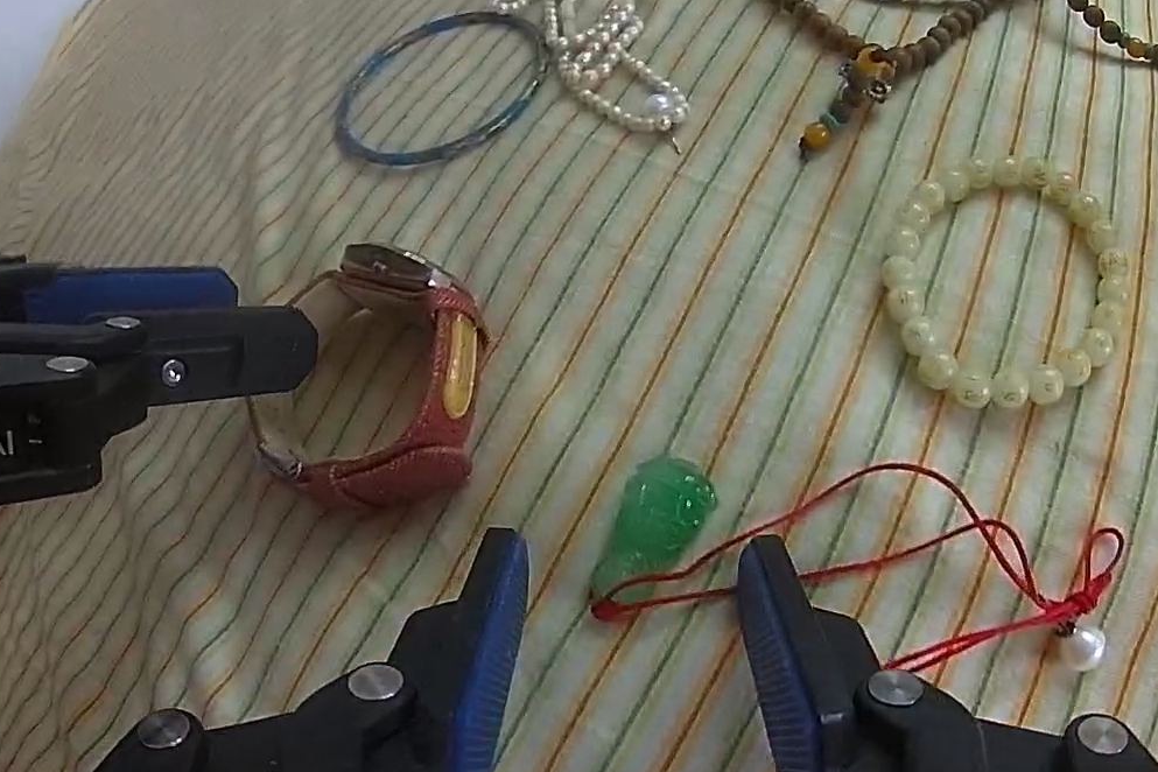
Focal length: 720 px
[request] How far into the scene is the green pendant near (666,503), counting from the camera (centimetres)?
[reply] 13.2 cm
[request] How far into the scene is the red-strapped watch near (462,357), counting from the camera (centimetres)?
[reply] 14.5 cm
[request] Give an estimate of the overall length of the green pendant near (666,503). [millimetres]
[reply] 30 mm
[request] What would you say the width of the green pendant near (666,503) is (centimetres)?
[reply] 1.5 cm
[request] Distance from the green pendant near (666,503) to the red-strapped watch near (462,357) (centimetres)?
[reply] 5.1 cm
